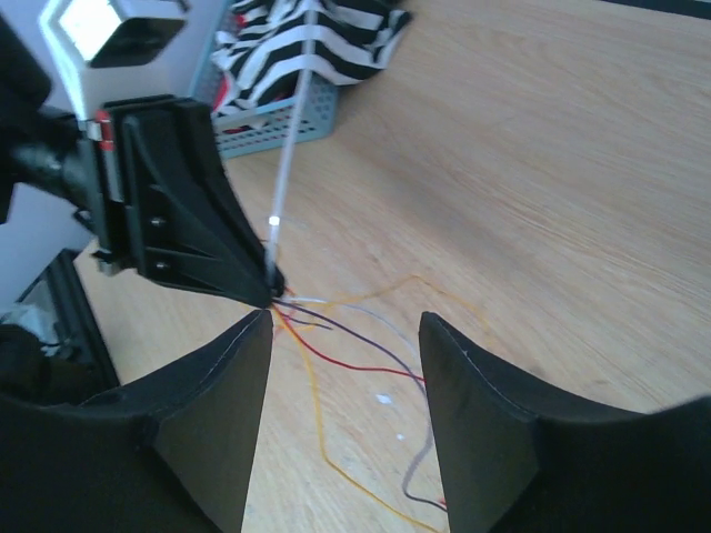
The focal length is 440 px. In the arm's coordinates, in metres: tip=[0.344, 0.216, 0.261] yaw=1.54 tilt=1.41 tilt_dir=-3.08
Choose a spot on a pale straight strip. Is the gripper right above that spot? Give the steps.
Pale straight strip: at (304, 78)
Going straight down, the gripper lands at: (504, 427)
Error right in the picture ~ -0.142 m
Error up in the picture ~ 0.380 m
Picture right, in the arm's axes = (cos(yaw), sin(yaw)) = (cos(1.54), sin(1.54)) = (0.031, 1.000)
Picture up, in the arm's axes = (-sin(yaw), cos(yaw)) = (-1.000, 0.031)
Move = error right * picture right + error up * picture up = -0.142 * (0.031, 1.000) + 0.380 * (-1.000, 0.031) = (-0.384, -0.130) m
Target = tip + move = (0.344, 0.216) + (-0.384, -0.130) = (-0.040, 0.086) m
Distance to move = sqrt((-0.384)**2 + (-0.130)**2) = 0.405 m
Lined up (within 0.02 m)? 0.405 >= 0.02, so no
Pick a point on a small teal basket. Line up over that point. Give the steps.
Small teal basket: at (319, 110)
Going straight down, the gripper lands at: (504, 427)
Error right in the picture ~ -0.152 m
Error up in the picture ~ 0.379 m
Picture right, in the arm's axes = (cos(yaw), sin(yaw)) = (cos(1.54), sin(1.54)) = (0.031, 1.000)
Picture up, in the arm's axes = (-sin(yaw), cos(yaw)) = (-1.000, 0.031)
Move = error right * picture right + error up * picture up = -0.152 * (0.031, 1.000) + 0.379 * (-1.000, 0.031) = (-0.384, -0.140) m
Target = tip + move = (0.344, 0.216) + (-0.384, -0.140) = (-0.040, 0.076) m
Distance to move = sqrt((-0.384)**2 + (-0.140)**2) = 0.409 m
Lined up to begin with (within 0.02 m)? 0.409 >= 0.02, so no
